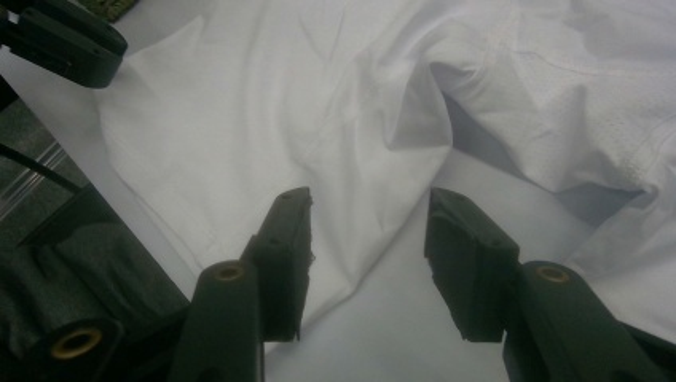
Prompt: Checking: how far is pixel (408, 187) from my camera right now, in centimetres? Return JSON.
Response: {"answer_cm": 16.4}

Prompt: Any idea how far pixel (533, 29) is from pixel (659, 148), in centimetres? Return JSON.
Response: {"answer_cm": 8.5}

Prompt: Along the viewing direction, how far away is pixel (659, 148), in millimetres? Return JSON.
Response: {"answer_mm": 137}

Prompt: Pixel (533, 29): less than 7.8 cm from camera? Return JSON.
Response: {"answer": false}

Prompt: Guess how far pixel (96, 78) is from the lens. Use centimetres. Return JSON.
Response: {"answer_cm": 19.3}

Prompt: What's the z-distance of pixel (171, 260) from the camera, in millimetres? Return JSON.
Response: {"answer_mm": 174}

